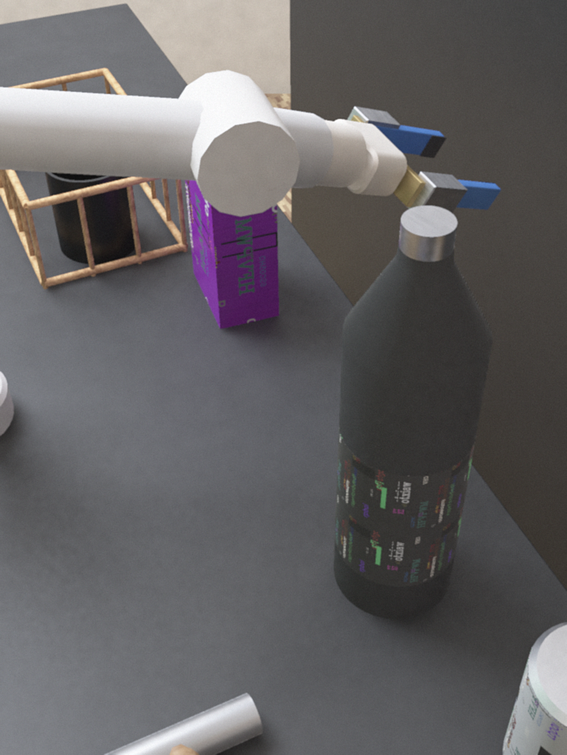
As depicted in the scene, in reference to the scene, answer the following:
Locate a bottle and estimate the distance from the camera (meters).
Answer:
(407, 422), 0.561 meters

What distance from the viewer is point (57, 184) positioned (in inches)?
37.88

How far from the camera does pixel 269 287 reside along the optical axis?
3.035ft

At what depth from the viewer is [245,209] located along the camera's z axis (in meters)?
0.648

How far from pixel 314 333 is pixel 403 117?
56.6 cm

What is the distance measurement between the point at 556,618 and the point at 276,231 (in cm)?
41.3

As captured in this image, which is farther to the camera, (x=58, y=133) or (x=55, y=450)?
(x=55, y=450)

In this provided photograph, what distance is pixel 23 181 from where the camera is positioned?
3.752 feet

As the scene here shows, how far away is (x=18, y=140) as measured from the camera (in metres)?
0.618

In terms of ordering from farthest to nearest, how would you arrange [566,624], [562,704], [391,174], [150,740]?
[391,174]
[150,740]
[566,624]
[562,704]

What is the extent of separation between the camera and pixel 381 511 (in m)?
0.621

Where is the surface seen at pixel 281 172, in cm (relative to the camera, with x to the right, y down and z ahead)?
(-0.1, -13.5, 63.8)

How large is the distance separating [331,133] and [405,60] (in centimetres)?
70.1

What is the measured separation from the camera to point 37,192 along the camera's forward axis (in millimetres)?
1124

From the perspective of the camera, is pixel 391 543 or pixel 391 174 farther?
pixel 391 174

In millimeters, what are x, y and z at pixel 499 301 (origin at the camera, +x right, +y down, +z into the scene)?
(281, -98, 1261)

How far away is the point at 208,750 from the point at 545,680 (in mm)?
216

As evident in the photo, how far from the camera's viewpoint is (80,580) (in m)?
0.726
